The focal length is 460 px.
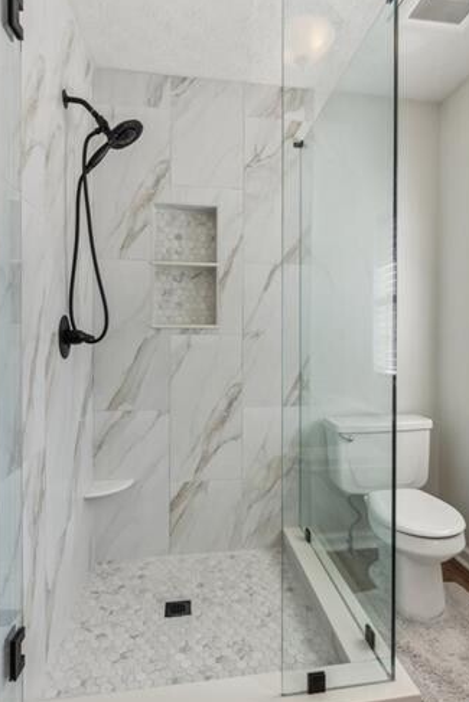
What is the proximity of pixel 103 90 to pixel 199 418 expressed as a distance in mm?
1668

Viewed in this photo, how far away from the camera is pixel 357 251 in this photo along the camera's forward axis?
5.06 ft

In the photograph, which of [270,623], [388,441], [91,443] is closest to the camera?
[388,441]

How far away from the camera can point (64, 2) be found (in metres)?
1.79

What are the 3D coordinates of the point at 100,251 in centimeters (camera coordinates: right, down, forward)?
(-65, -48, 225)

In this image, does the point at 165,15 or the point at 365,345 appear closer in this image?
the point at 365,345

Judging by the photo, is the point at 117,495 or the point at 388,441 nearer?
the point at 388,441

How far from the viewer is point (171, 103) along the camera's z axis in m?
2.32

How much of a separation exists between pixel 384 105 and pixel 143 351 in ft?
4.84

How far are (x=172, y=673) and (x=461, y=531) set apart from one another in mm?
1165

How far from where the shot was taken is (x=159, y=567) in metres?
2.20

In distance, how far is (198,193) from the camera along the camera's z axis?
2.32m

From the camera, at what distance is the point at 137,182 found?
228 cm

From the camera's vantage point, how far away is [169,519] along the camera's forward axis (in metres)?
2.30

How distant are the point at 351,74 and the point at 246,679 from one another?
195 cm

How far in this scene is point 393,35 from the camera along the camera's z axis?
1.26 metres

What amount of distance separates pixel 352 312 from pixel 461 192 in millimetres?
1298

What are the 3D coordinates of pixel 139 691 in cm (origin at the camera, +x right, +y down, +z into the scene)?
(-27, 98, 129)

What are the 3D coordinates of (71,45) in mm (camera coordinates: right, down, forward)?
(-643, -1207, 1876)

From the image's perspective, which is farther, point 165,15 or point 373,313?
point 165,15

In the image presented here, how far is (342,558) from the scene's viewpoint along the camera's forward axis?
5.47ft

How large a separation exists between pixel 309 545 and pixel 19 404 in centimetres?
144

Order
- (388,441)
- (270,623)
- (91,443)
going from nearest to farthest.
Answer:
1. (388,441)
2. (270,623)
3. (91,443)
